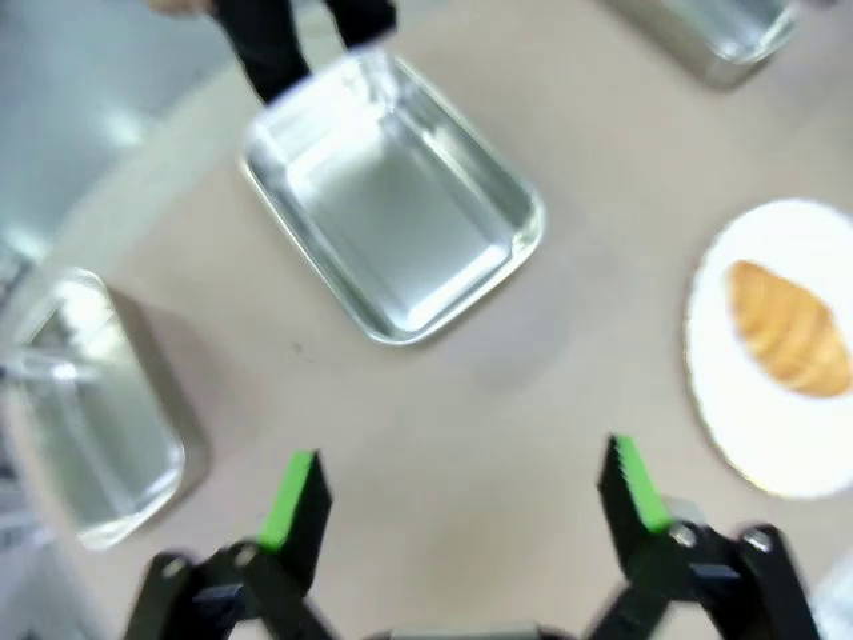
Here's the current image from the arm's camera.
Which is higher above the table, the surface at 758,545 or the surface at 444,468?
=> The surface at 758,545
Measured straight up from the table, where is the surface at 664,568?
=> 0.225 m
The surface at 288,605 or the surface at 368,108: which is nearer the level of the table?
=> The surface at 368,108
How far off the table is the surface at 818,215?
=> 0.016 m
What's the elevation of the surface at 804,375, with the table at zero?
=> 0.038 m
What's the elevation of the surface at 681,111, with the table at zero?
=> 0.000 m
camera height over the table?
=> 0.316 m
